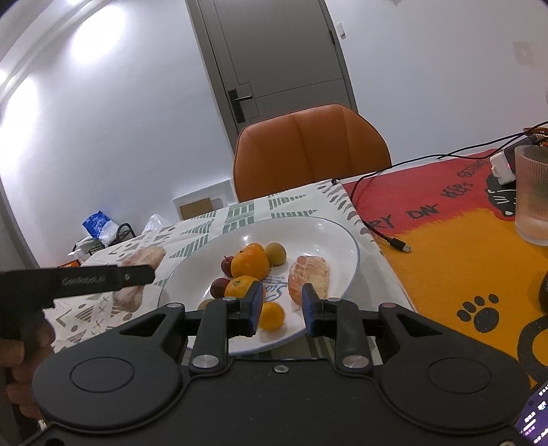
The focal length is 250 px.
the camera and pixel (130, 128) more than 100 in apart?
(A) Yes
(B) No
(B) No
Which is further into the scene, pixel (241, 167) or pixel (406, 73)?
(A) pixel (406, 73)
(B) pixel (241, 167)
(A) pixel (406, 73)
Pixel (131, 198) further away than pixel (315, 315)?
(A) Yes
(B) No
(A) Yes
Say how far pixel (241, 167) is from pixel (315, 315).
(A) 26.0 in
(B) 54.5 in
(A) 26.0 in
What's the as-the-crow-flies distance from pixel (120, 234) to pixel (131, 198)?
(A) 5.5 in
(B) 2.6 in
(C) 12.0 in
(C) 12.0 in
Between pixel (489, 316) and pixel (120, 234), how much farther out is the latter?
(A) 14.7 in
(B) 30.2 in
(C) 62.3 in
(C) 62.3 in
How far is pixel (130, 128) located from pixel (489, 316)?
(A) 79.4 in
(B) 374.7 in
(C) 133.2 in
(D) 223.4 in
(A) 79.4 in
